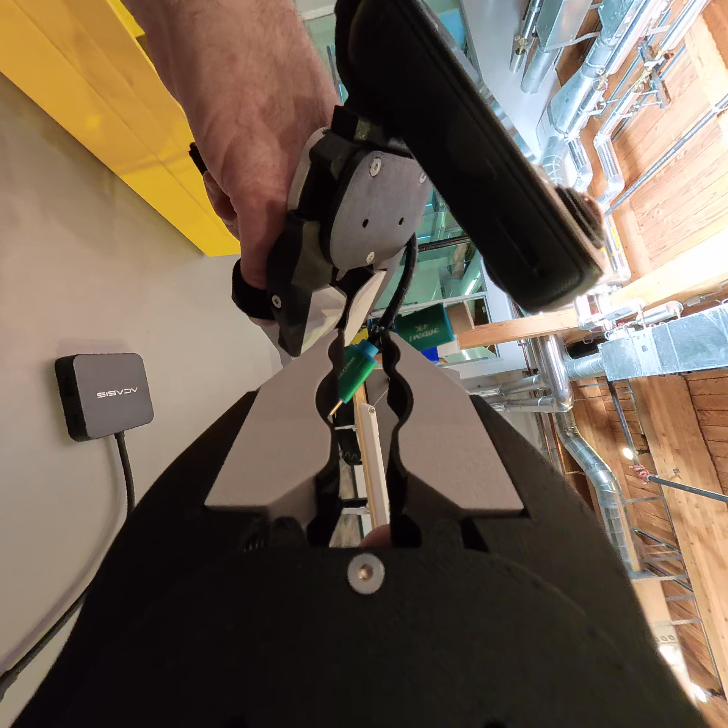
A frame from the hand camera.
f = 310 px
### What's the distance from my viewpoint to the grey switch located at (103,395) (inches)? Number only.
8.8

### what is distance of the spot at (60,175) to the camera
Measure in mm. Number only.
235

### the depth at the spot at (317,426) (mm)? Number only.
83

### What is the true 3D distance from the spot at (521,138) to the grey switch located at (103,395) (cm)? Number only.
455.9

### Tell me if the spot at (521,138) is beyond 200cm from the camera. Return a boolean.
True

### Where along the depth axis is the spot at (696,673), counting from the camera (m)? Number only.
3.124

